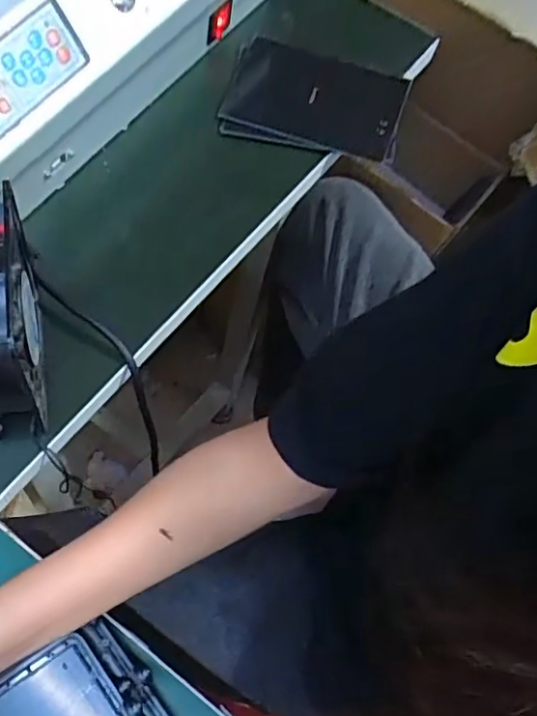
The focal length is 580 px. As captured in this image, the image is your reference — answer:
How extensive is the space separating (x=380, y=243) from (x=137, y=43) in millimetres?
322

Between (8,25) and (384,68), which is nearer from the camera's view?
(8,25)

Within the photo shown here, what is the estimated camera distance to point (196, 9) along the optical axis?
1.765 ft

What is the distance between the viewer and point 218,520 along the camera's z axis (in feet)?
1.142

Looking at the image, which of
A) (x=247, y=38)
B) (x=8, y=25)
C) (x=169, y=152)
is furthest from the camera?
(x=247, y=38)

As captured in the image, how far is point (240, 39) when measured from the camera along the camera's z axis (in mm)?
623

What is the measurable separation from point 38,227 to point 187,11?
0.194 meters

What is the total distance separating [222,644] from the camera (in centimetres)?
48.0

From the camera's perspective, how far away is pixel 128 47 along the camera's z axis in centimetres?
48.8

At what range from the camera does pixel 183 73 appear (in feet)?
1.909

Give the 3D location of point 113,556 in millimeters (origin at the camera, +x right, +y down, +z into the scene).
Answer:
(-88, 114, 310)

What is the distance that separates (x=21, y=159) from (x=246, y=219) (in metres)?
0.187

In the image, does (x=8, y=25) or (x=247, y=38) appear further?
(x=247, y=38)

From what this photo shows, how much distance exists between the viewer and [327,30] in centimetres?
66.3

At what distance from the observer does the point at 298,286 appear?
75.3 centimetres

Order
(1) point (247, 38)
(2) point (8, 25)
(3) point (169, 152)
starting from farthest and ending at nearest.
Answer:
1. (1) point (247, 38)
2. (3) point (169, 152)
3. (2) point (8, 25)

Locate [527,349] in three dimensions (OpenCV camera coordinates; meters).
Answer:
(0.098, 0.003, 0.266)

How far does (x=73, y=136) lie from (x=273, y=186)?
6.70 inches

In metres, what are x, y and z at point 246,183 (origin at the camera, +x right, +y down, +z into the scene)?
(-0.027, -0.138, 0.566)

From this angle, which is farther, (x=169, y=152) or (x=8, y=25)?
(x=169, y=152)

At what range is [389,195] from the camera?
0.838 metres

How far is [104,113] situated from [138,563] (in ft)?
1.222
